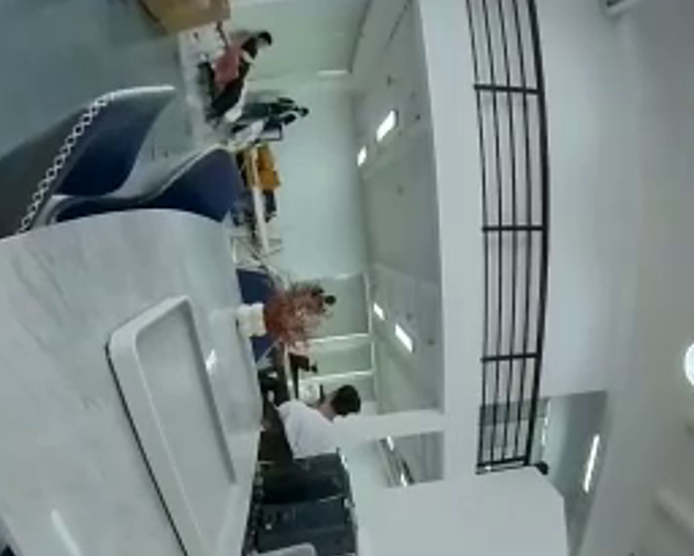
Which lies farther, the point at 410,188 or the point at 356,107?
the point at 356,107

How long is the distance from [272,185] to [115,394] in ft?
22.501

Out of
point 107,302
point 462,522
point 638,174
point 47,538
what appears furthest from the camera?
point 638,174

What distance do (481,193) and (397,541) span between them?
3.677 m

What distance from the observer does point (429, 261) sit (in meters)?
4.813

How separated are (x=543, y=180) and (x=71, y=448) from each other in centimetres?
490.9

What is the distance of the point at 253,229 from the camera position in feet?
23.135

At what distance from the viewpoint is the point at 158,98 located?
0.500 m

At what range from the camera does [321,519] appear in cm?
323.4

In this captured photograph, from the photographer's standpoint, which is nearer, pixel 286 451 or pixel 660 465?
pixel 286 451

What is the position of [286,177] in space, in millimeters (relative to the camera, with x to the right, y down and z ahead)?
(-973, -1657, 7035)

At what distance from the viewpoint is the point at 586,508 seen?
189.48 inches

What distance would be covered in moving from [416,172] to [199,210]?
4247 millimetres

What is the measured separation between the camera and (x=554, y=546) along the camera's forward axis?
10.251 ft

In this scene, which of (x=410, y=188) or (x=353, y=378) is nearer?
(x=410, y=188)

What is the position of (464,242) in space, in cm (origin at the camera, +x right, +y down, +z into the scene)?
(124.1, -41.0, 449.4)

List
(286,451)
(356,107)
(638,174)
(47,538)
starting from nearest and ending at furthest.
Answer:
(47,538) → (286,451) → (638,174) → (356,107)

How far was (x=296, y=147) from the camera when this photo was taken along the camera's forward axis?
6.958 meters

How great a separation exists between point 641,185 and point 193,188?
5094 millimetres

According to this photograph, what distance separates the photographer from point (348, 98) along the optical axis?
22.264ft

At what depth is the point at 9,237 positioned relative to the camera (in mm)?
295

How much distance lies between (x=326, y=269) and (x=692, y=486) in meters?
6.308

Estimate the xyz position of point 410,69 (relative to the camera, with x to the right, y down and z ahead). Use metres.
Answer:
(0.687, -2.366, 4.763)
